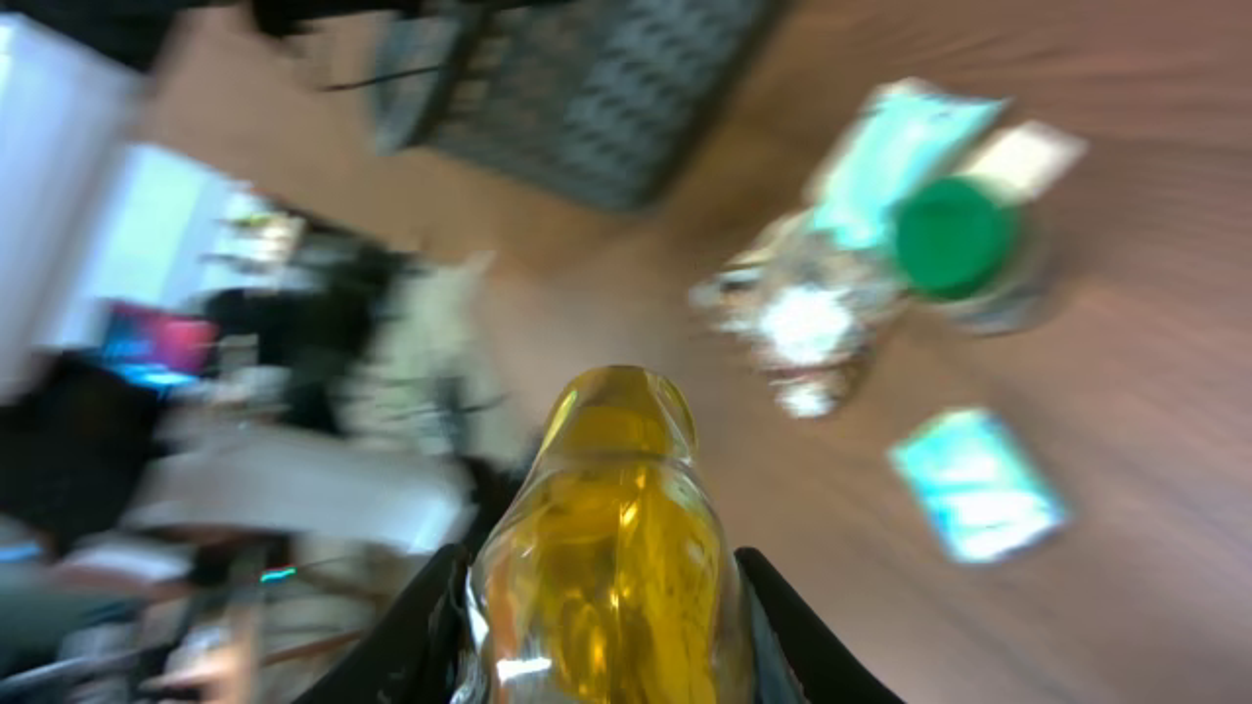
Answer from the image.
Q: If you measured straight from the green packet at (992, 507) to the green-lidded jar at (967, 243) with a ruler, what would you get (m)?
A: 0.137 m
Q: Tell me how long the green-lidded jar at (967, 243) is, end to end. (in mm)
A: 90 mm
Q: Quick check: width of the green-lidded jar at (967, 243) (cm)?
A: 6.0 cm
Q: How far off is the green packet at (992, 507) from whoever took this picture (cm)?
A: 32.7 cm
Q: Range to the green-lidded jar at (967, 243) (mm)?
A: 320 mm
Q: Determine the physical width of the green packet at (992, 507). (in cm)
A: 5.9 cm
